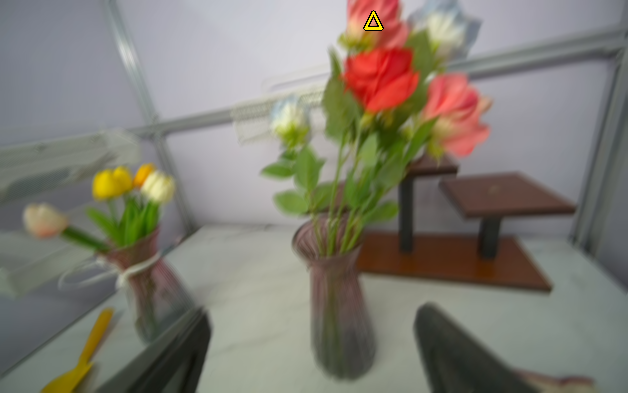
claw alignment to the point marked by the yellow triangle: 0.069 m to the right, 0.138 m up
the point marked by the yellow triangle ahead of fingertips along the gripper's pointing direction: 0.239 m
